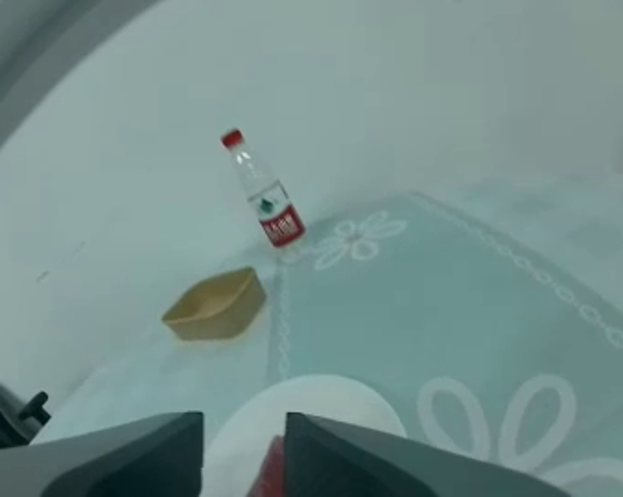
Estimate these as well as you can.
Need to know the nearer one: the point at [496, 392] or the point at [474, 256]. Answer in a sentence.
Answer: The closer one is the point at [496, 392].
Need to know the nearer one: the point at [421, 328] or the point at [500, 343]. Answer in a sentence.
Answer: The closer one is the point at [500, 343].
Need to know the nearer one: the point at [502, 256] or the point at [306, 41]. Answer in a sentence.
Answer: The closer one is the point at [502, 256].
Estimate how far the point at [305, 295] lies from the point at [500, 343] in the physical scene. Give it in inches. A rough figure will do. Answer in a sentence.
Answer: It's about 9 inches.
For this image, determine the depth of the point at [305, 295]. Give it in inches. A rough figure will do. Answer in a sentence.
Answer: The camera is 14 inches from the point at [305, 295].
what is distance between the point at [306, 41] and the point at [474, 256]
Give it in inches. A rough figure will do. Tell me briefly.
Answer: Close to 21 inches.
